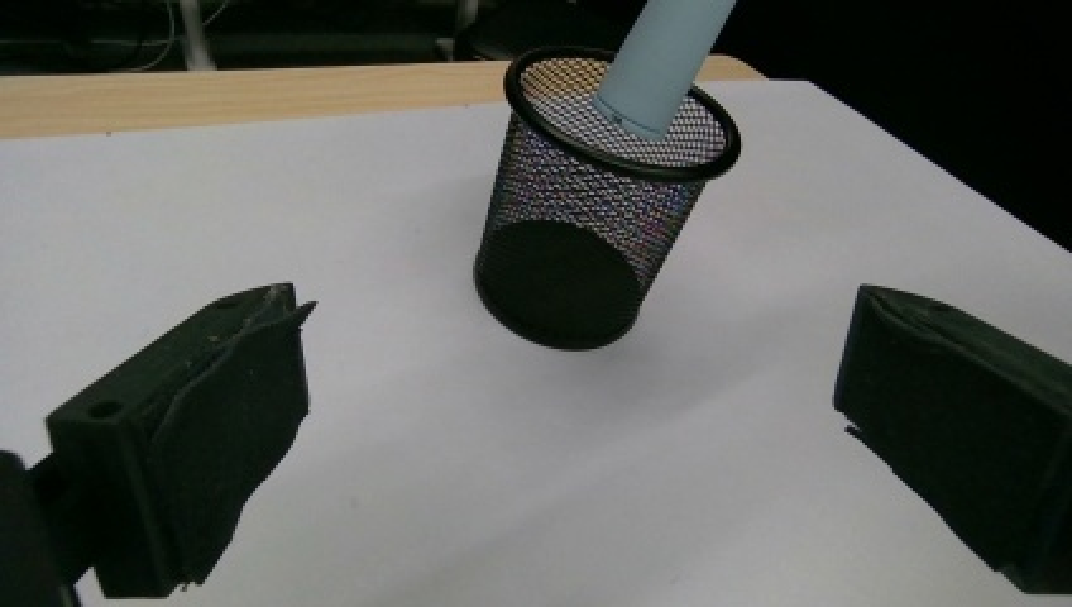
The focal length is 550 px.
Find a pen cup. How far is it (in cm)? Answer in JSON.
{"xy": [597, 190], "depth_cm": 18.4}
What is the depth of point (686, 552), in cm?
19.7
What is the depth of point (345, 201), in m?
0.280
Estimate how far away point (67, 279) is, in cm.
21.2
